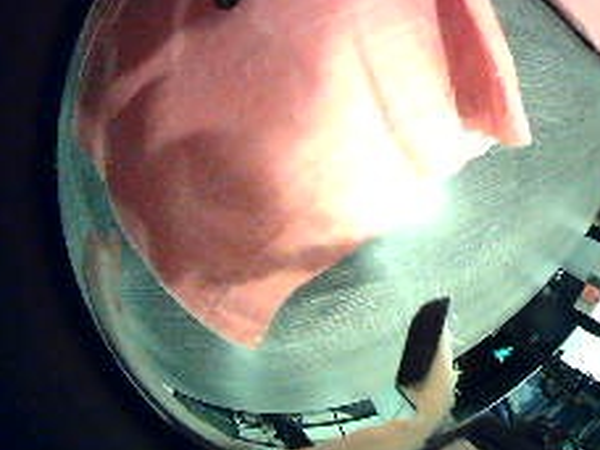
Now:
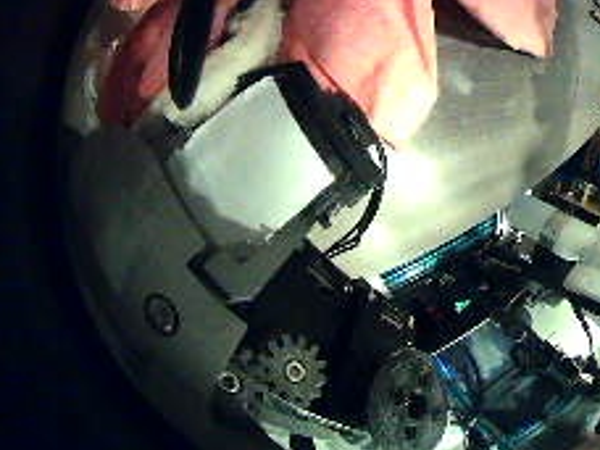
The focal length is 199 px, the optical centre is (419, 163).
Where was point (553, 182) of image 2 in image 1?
hidden
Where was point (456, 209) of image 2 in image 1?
[535, 278]
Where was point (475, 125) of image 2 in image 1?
[573, 175]
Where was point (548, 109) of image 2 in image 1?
out of view
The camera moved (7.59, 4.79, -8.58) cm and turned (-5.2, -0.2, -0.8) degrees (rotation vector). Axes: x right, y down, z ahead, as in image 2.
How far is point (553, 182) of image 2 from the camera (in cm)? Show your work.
In image 1: hidden, so can't triangulate
Estimated depth: about 210.8 cm
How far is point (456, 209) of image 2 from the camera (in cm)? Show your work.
In image 1: (535, 278)
Lens distortion: too large to triangulate
Estimated depth: about 28.0 cm
